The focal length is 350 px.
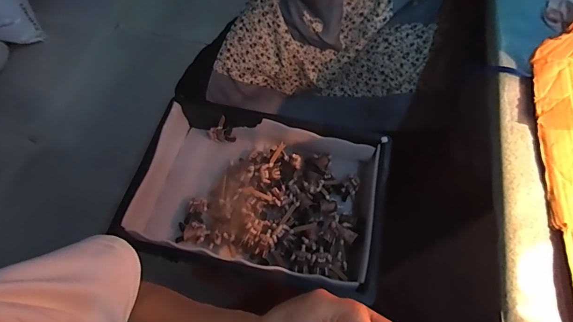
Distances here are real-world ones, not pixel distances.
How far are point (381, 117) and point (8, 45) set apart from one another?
5.138 feet

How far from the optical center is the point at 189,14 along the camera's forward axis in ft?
4.82

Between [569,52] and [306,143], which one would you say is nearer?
[569,52]

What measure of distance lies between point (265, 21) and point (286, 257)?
1.603 feet

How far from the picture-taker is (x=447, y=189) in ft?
2.29

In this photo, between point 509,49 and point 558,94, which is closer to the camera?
point 558,94

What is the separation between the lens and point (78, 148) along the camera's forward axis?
4.407ft

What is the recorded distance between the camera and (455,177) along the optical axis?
692 mm

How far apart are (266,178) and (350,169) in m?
0.19

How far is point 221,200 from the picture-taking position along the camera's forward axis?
663 mm

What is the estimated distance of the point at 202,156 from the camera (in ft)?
2.46

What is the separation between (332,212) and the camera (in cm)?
66.4

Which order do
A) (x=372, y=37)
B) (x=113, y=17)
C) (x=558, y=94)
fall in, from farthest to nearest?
(x=113, y=17) > (x=372, y=37) > (x=558, y=94)

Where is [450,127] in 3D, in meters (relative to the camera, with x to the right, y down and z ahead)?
(0.328, -0.068, 0.688)

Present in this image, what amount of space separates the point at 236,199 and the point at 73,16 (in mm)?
1450

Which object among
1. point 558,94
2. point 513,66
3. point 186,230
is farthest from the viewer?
point 186,230

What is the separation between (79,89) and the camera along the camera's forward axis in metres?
1.42

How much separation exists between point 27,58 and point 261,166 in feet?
4.47

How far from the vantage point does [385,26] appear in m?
0.71

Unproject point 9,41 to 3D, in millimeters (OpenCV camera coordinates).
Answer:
(-1143, -495, 1433)

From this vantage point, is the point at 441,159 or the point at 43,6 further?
the point at 43,6

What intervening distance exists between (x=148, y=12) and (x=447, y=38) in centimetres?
134.2

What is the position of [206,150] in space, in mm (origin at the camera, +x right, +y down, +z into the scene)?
(-173, -22, 754)
